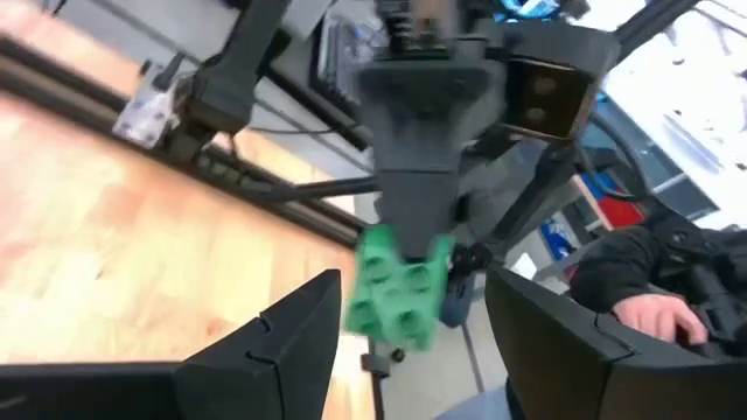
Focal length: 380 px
the green block at x=400, y=289 relative offset (hand frame) (centimetres; count right and up and forward as positive): [-0.2, -1.6, 2.1]
